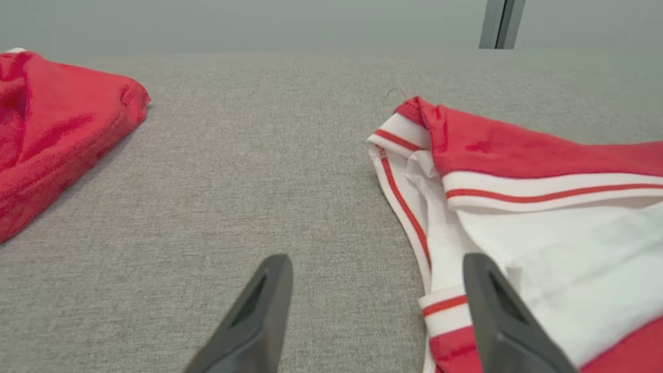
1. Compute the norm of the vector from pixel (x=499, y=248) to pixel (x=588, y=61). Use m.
approximately 0.314 meters
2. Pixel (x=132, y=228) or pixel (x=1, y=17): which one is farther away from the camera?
pixel (x=1, y=17)
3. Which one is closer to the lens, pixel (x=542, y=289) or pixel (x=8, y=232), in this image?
pixel (x=542, y=289)
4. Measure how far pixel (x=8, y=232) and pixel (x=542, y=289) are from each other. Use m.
approximately 0.233 meters
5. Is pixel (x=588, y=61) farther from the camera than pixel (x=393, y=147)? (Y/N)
Y
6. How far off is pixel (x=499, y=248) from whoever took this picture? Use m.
approximately 0.161 meters
